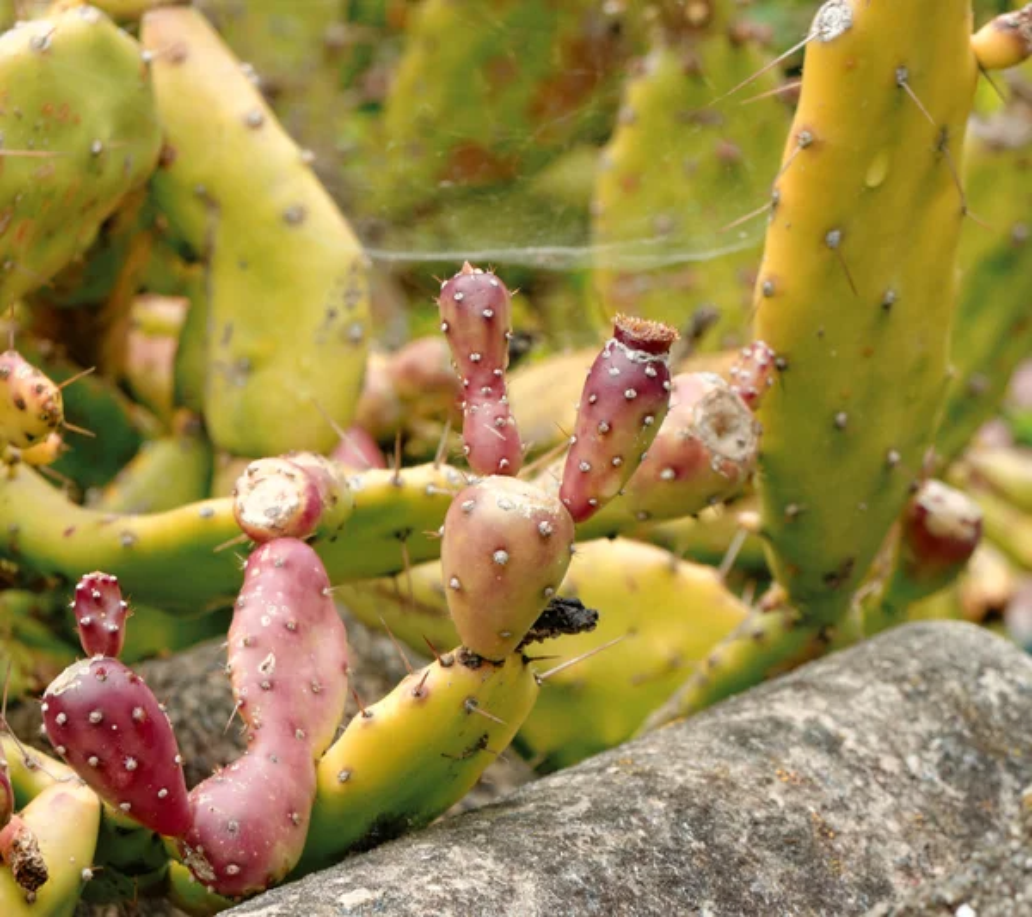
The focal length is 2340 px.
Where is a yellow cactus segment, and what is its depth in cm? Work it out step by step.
Pixel: (258, 252)
Opposite edges: (183, 7), (317, 451)
Size in pixels = √((317 - 183)² + (451 - 7)²) = 464 px
Actual size ≈ 15.4 cm
Depth = focal length · actual size / size in pixels = 2340 · 15.4 / 464 = 77.7 cm
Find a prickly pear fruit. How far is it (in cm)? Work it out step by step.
Pixel: (274, 718)
Opposite edges: (239, 893), (305, 546)
Size in pixels = √((305 - 239)² + (893 - 546)²) = 353 px
Actual size ≈ 8.8 cm
Depth = focal length · actual size / size in pixels = 2340 · 8.8 / 353 = 58.3 cm
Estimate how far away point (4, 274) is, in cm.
70.0
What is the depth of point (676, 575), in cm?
79.9
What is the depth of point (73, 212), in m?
0.722
